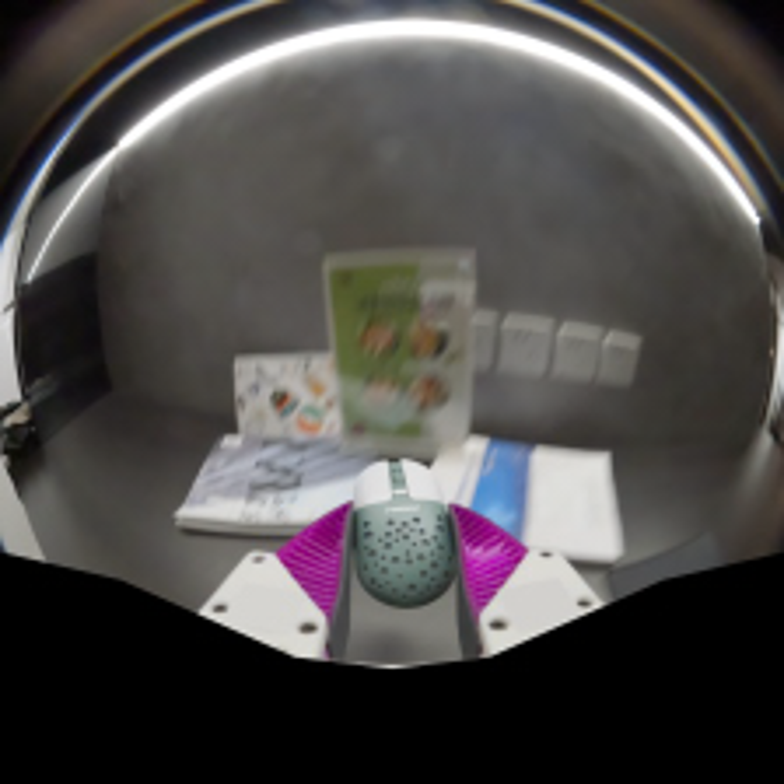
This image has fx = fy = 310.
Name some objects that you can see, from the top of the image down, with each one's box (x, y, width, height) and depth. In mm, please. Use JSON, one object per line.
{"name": "white wall socket", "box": [472, 308, 28, 63], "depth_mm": 481}
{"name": "white wall socket", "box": [497, 312, 59, 66], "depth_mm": 479}
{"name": "white wall socket", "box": [553, 322, 53, 60], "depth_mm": 464}
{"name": "white wall socket", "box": [598, 329, 46, 59], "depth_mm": 451}
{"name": "white patterned card", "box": [234, 354, 106, 84], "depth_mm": 537}
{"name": "blue and white book", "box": [434, 434, 189, 130], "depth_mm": 364}
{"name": "gray and white magazine", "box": [175, 434, 199, 102], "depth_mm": 406}

